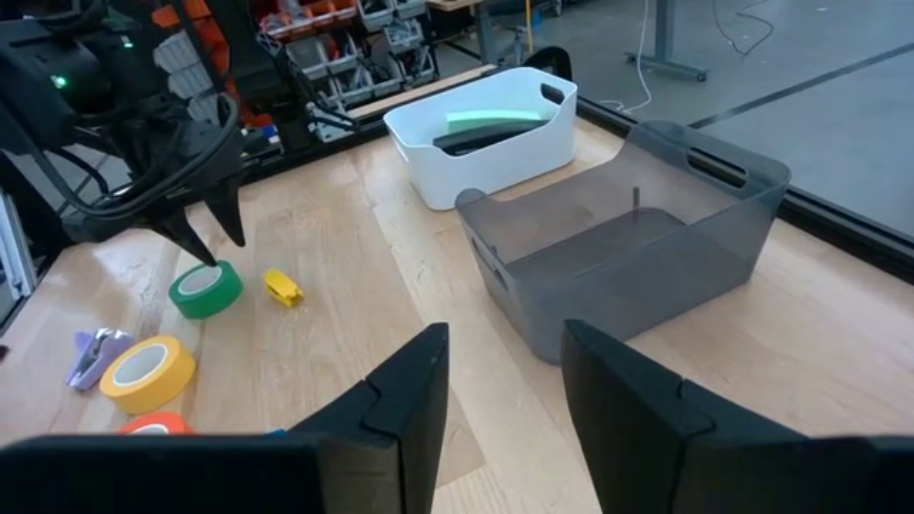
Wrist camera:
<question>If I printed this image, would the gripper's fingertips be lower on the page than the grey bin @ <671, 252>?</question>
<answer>Yes.</answer>
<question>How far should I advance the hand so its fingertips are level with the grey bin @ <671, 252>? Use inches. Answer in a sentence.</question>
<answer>In the pointing direction, the distance still to close between the jaws and the grey bin @ <671, 252> is 6.6 inches.</answer>
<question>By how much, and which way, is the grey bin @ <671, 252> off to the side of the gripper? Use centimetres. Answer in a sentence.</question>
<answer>To line the gripper up with the grey bin @ <671, 252>, it needs to move 11.9 centimetres right.</answer>
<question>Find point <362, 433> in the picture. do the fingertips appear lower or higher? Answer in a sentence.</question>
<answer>In the picture, the fingertips appear higher than point <362, 433>.</answer>
